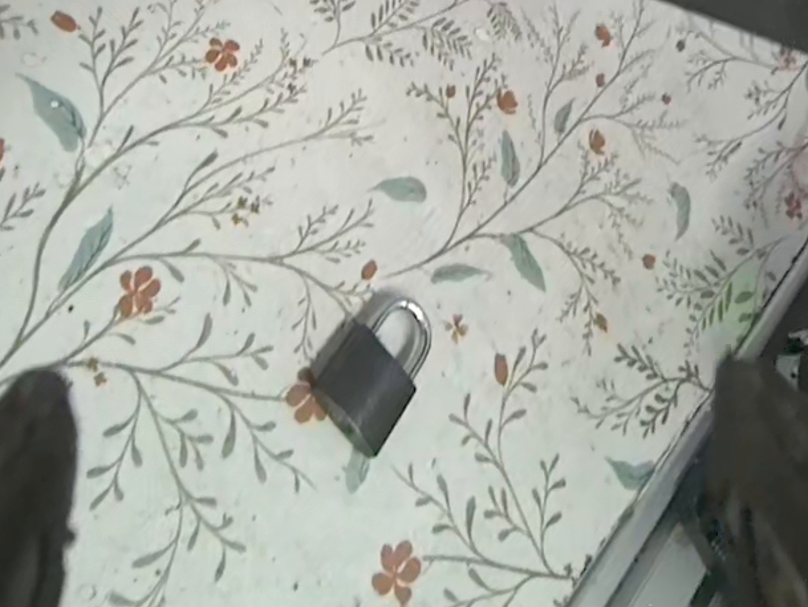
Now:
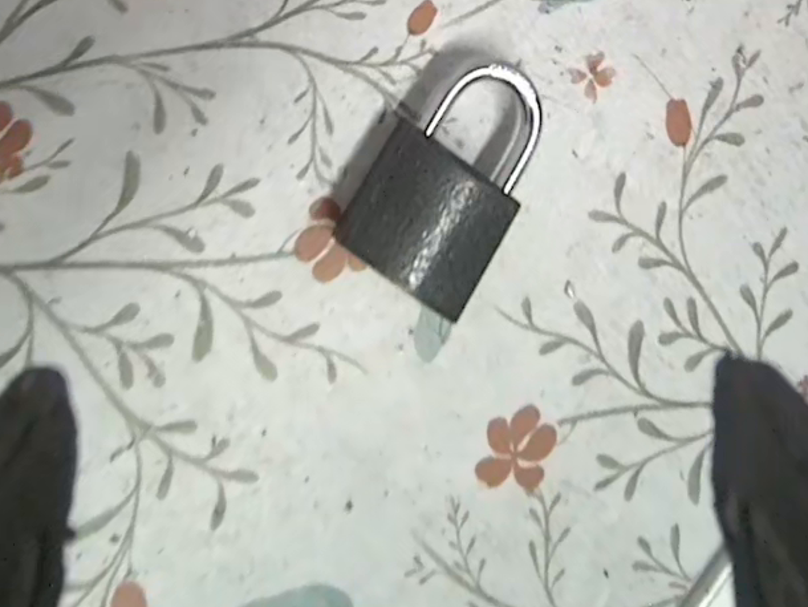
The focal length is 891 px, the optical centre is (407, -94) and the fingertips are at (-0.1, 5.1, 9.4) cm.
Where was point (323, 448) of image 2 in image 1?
[286, 539]
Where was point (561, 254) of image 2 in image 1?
[432, 439]
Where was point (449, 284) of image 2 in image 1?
[372, 435]
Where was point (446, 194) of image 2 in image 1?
[380, 370]
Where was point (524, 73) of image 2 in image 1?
[423, 312]
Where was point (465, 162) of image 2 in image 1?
[390, 354]
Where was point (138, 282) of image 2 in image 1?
[199, 396]
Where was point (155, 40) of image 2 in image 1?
[232, 249]
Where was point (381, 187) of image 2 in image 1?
[342, 362]
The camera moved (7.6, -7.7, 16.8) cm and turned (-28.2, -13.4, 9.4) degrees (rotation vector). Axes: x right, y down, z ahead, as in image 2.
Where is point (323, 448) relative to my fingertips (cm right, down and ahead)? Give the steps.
Same point in image 1: (286, 539)
Lens distortion: small
Without the rotation = (286, 539) rotated by (28.2, 13.4, -9.4) degrees = (556, 14)
Disparity in y = 14 - 448 = -434 px
Pixels from centre = 14 - (-94) = 108 px
Depth = (focal length * move down - pixels from centre * move ahead) / disparity = (891 * (-7.7) - 108 * 16.8) / (-434) = (-6860.7 - 1814.4) / (-434) = -8675.1 / (-434) = 20.0 cm
Right of the camera: about -1.9 cm
Down from the camera: about 11.4 cm
Offset = (right, down, depth) - fingertips = (-1.9, 11.4, 20.0) - (-0.1, 5.1, 9.4) = (-1.8, 6.3, 10.6) cm
Between the fingers? no
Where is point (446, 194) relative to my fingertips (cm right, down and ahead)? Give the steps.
Same point in image 1: (380, 370)
Lens distortion: small, but non-square pixels can throw off triangulation
Depth by eye: about 18.9 cm
Right of the camera: about 0.8 cm
Down from the camera: about 5.7 cm
Offset = (right, down, depth) - fingertips = (0.8, 5.7, 18.9) - (-0.1, 5.1, 9.4) = (0.9, 0.6, 9.5) cm
Between the fingers? no
